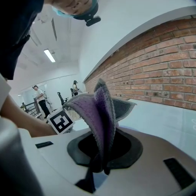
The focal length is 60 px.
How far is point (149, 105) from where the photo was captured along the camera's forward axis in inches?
15.14

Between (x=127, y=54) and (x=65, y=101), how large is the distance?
3230mm

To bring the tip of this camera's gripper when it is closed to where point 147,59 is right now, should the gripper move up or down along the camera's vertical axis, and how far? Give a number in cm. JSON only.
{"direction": "up", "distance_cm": 39.4}

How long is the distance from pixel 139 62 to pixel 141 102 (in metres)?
0.402

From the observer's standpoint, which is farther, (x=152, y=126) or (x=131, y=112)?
(x=131, y=112)

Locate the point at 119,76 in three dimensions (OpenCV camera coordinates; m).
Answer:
(0.298, -0.307, 0.757)

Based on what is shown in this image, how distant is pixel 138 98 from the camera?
554mm

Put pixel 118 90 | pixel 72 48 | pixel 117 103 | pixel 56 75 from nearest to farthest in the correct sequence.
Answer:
pixel 117 103 → pixel 118 90 → pixel 72 48 → pixel 56 75

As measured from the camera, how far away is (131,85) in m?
0.600

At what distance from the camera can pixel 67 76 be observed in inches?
125.39

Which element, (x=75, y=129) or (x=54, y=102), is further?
(x=54, y=102)

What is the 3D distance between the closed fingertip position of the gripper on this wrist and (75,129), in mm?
337

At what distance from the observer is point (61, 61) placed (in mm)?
2919

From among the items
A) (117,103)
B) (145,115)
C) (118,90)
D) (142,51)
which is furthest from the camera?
(118,90)

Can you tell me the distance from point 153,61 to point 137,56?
0.175 m

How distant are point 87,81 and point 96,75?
1.312 m

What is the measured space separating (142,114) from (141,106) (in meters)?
0.122

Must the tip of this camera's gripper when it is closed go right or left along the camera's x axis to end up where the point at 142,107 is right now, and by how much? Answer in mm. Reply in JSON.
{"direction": "right", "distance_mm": 359}

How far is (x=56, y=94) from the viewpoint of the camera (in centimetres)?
311.6

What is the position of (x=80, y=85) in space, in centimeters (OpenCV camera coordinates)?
(-107.9, -75.6, 350.7)

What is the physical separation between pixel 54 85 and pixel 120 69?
3.696m

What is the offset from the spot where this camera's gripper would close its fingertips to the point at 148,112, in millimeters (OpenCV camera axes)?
(344, 55, 202)

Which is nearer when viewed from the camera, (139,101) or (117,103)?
(117,103)

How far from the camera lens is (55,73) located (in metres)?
2.925

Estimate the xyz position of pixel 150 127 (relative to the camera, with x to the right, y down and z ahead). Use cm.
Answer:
(25.4, 15.3, 19.9)

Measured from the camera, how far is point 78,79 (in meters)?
3.418

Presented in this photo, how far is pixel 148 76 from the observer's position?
1.263 feet
